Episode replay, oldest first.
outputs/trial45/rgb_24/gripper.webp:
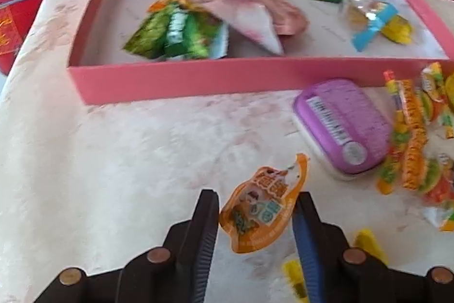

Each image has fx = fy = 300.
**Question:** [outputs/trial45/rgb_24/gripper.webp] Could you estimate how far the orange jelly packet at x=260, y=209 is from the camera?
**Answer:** About 11.0 cm.

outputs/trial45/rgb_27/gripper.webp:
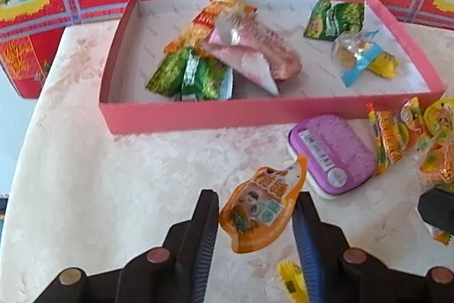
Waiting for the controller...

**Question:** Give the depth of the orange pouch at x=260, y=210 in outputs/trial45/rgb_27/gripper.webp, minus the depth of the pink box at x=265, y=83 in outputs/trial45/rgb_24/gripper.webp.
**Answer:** -6.5 cm.

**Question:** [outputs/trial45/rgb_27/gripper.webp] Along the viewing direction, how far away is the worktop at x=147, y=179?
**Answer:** About 18.3 cm.

